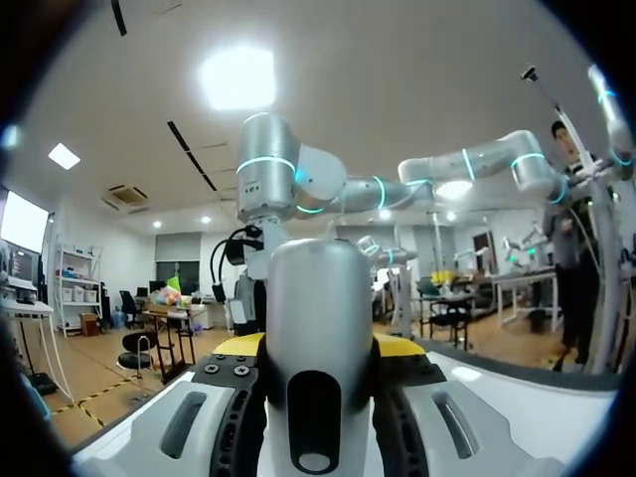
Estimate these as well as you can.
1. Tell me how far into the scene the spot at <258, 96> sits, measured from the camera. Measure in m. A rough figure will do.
Looks like 1.50 m.
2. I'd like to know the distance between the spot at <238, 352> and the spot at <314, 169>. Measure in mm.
My estimate is 328 mm.
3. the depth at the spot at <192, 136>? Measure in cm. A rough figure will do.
Maybe 184 cm.
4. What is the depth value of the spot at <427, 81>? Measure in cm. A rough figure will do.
Roughly 138 cm from the viewpoint.
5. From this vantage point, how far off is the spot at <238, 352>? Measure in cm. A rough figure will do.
That's 8 cm.
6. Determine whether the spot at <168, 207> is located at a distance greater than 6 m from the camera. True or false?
False
